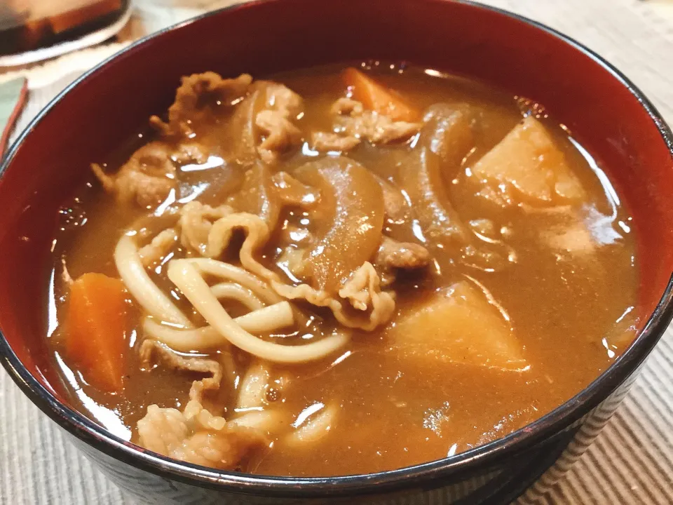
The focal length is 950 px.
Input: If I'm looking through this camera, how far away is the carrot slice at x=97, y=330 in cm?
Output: Around 24 centimeters
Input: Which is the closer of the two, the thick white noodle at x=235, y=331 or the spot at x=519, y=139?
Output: The thick white noodle at x=235, y=331
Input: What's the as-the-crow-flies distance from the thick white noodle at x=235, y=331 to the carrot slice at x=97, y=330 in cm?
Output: Around 4 centimeters
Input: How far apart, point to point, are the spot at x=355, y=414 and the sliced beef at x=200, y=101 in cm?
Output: Around 13 centimeters
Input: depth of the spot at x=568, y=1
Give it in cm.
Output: Around 39 centimeters
